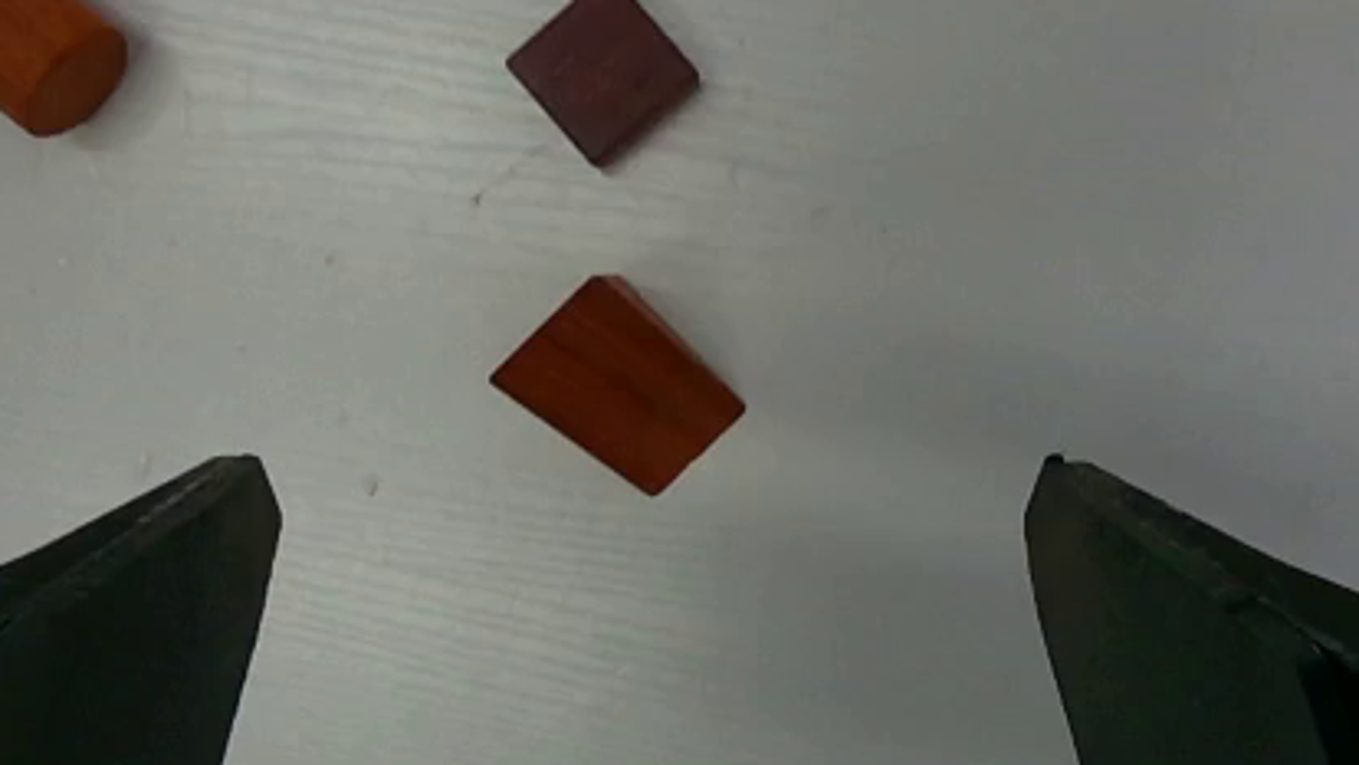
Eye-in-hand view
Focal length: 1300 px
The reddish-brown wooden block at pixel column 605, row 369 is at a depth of 25.8 cm.
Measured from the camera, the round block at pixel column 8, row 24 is 26.3 cm away.
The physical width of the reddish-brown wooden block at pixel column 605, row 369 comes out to 3.0 cm.
